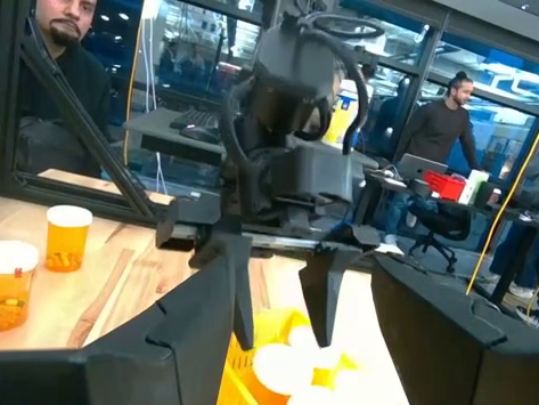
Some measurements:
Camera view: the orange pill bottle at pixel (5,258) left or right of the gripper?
Left.
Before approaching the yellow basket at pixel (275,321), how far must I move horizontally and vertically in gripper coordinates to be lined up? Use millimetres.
9 mm left; 172 mm down.
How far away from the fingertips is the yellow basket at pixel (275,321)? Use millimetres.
261 mm.
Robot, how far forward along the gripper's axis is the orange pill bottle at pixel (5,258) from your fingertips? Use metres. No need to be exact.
0.17 m.
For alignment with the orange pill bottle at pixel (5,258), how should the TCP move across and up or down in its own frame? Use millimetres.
233 mm left; 92 mm down.
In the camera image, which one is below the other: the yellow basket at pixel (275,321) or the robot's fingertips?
The yellow basket at pixel (275,321).
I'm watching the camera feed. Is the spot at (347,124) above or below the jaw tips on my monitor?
Above.
